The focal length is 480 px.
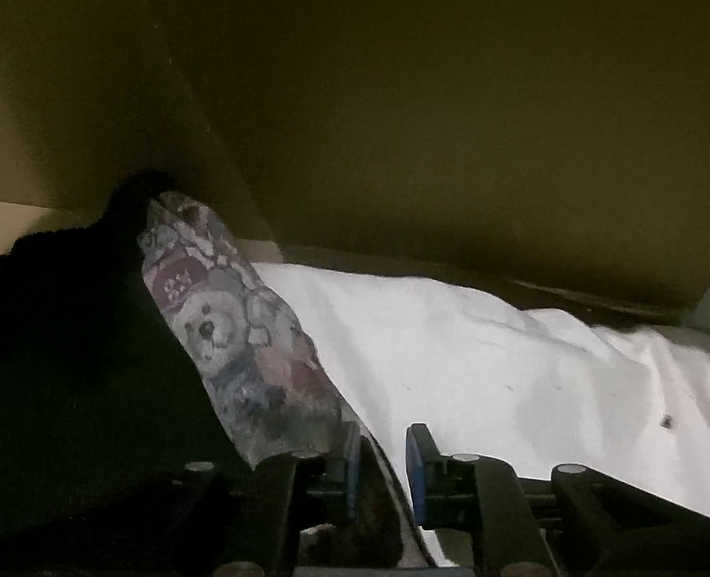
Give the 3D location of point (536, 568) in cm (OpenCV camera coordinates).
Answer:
(2.3, 3.6, 5.3)

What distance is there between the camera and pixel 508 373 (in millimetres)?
168

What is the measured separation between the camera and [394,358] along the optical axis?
0.184m

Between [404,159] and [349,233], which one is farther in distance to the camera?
[349,233]

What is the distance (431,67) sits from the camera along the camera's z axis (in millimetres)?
154

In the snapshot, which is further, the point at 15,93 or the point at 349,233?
the point at 15,93

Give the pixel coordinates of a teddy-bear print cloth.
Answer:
(242, 346)

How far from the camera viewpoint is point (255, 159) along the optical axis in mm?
225

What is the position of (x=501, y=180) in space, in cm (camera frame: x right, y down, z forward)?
(5.5, -4.1, 17.7)

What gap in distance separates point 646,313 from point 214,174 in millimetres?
221

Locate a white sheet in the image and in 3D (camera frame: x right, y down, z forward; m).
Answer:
(458,359), at (0.038, 0.026, 0.177)

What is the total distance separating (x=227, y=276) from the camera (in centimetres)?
18.4

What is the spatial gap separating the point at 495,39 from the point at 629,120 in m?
0.051

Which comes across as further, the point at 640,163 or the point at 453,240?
the point at 453,240

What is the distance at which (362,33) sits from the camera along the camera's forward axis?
0.154m

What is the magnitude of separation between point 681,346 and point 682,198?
6.0 cm

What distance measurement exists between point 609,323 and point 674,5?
13.3 centimetres

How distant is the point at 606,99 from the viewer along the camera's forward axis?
0.133 metres

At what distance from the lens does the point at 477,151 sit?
172 mm
